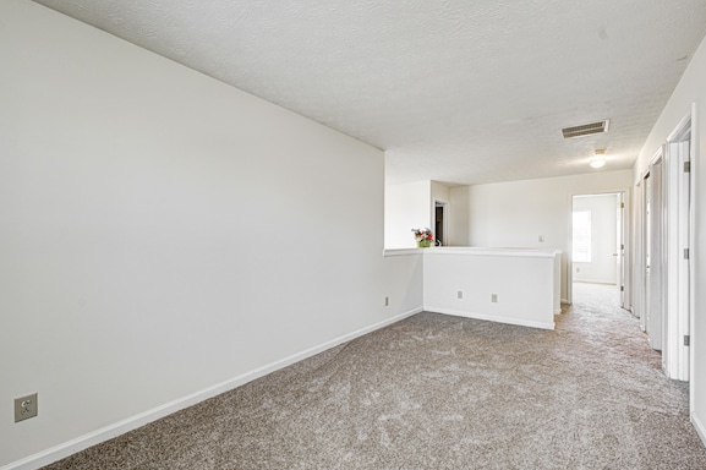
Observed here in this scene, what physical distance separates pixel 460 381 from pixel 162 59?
318 centimetres

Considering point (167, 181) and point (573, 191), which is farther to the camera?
point (573, 191)

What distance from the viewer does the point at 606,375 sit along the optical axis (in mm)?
2768

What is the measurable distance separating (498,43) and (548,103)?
1.20 metres

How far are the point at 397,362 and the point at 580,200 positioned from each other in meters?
8.26

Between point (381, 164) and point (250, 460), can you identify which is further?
point (381, 164)

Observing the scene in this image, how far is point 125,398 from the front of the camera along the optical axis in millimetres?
2088

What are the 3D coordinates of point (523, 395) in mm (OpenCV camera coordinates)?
(1242, 1172, 2424)

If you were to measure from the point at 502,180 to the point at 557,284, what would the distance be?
94.3 inches

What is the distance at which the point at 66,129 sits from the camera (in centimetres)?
189

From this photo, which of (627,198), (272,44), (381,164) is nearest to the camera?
(272,44)

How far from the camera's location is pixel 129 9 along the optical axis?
1828 mm

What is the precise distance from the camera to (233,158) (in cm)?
270

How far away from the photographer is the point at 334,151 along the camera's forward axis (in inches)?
146

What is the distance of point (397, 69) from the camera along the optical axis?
240 centimetres

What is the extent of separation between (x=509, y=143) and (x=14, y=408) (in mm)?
4777

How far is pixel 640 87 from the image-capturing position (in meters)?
2.61

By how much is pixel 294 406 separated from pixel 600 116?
12.1 feet

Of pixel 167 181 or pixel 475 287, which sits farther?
pixel 475 287

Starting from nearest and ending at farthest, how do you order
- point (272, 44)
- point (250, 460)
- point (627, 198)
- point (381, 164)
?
point (250, 460) < point (272, 44) < point (381, 164) < point (627, 198)

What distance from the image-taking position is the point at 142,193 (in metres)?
2.19

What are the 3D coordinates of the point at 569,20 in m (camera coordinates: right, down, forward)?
(1.17, -1.16, 1.82)

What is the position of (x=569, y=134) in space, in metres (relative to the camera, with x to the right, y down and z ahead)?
(2.40, -1.11, 3.70)
